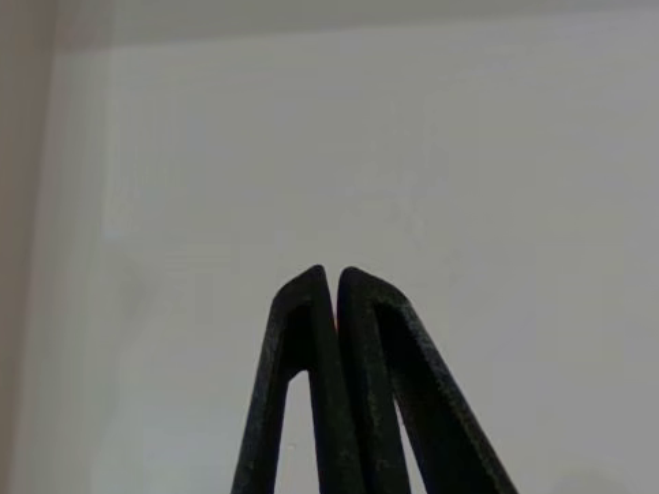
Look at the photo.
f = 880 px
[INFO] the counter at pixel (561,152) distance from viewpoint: 32.0cm
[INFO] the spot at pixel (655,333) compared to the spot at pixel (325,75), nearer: the spot at pixel (655,333)
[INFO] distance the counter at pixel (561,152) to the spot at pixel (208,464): 16.8cm
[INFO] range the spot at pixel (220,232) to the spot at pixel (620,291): 13.2cm
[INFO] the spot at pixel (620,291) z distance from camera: 28.3cm
